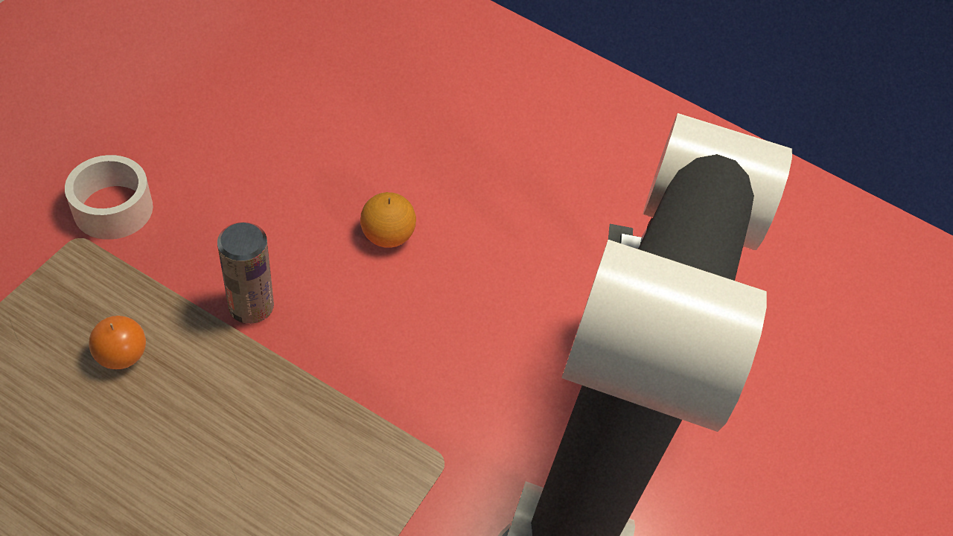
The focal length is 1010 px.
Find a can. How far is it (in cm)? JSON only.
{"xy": [246, 272], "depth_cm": 109.8}
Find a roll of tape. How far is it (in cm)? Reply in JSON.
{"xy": [101, 179], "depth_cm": 126.8}
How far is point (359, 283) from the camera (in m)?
1.236
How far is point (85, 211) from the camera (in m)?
1.198
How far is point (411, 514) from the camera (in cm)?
106.7
